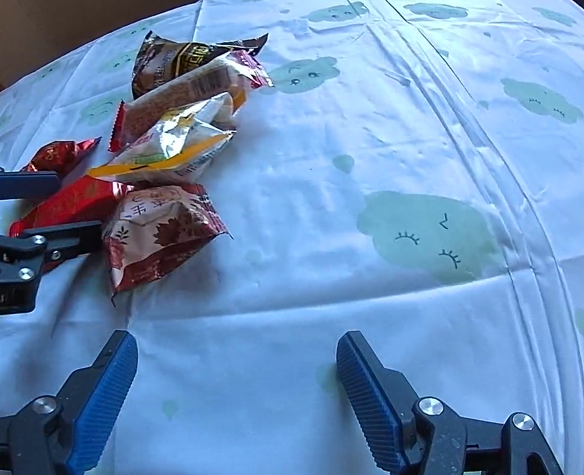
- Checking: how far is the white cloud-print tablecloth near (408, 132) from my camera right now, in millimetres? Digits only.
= 184
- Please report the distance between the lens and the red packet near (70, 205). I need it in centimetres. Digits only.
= 17.1
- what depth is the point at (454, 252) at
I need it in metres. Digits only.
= 0.138
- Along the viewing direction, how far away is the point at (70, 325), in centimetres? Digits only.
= 14.7
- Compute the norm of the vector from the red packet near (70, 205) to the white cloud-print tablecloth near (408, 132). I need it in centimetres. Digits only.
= 19.9
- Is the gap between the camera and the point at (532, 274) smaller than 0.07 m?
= no
